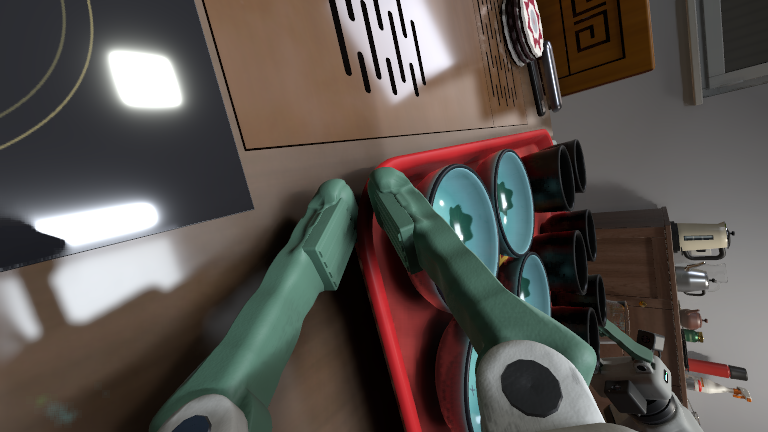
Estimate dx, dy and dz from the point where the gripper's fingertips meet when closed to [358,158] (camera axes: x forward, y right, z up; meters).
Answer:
(0.044, -0.007, 0.027)

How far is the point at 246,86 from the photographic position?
132 millimetres

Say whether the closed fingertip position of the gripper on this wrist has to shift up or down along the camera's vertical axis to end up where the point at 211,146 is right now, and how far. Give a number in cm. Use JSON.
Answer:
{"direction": "up", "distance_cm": 2.1}

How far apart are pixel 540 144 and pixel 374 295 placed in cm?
36.9

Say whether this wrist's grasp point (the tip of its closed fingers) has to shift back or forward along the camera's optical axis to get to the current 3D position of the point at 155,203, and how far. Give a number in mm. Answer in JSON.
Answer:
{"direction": "back", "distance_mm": 31}

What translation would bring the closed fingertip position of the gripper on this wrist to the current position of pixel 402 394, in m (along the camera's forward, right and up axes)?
(0.000, 0.017, -0.087)

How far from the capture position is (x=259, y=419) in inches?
2.65

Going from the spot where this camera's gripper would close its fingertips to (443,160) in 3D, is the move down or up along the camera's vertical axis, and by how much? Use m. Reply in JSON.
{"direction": "up", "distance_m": 0.027}

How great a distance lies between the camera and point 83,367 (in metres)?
0.089

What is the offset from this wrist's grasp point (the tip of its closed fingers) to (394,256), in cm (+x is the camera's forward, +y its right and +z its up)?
(3.1, 1.4, -2.9)

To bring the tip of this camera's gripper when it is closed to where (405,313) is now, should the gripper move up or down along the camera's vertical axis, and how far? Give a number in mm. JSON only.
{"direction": "down", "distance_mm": 61}

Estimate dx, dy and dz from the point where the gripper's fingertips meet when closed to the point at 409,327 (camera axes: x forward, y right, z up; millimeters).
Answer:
(34, 23, -70)

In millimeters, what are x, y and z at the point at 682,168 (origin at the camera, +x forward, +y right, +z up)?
(1750, 1731, 275)

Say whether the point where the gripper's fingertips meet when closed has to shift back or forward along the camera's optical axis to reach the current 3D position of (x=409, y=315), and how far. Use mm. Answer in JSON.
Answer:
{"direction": "forward", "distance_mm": 35}

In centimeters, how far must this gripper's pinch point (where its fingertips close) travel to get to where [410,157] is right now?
3.9

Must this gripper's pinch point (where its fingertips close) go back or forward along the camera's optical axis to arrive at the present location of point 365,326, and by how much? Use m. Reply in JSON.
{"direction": "forward", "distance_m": 0.038}

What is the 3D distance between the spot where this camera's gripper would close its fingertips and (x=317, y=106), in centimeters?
6.3

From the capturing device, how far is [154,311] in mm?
102

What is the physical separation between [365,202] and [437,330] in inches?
4.21

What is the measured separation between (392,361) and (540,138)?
363 mm
